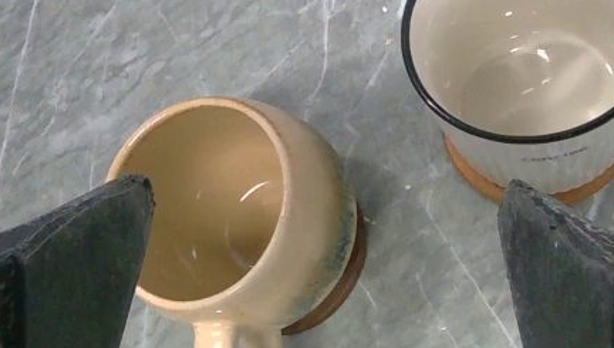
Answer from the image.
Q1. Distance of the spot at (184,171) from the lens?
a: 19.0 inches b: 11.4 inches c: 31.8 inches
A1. b

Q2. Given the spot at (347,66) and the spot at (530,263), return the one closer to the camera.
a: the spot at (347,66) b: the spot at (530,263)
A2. b

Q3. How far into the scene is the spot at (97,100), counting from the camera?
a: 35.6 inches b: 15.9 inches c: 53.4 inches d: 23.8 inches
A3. b

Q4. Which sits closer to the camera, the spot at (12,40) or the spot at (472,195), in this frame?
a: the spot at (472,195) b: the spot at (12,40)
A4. a

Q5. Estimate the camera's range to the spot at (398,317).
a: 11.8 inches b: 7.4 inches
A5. a

